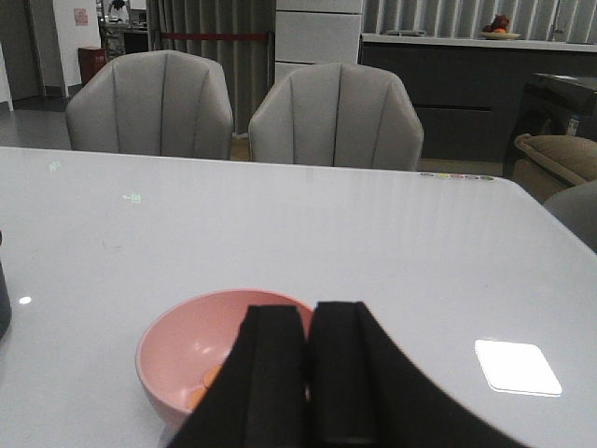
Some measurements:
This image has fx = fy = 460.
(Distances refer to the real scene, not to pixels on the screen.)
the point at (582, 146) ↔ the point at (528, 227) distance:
89.9 centimetres
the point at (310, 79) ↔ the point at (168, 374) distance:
110.1 centimetres
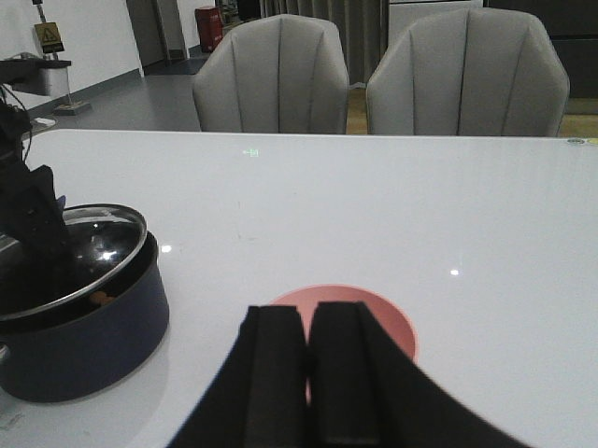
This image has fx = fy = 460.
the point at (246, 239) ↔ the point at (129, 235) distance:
19.0 centimetres
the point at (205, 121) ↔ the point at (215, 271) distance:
93.9 centimetres
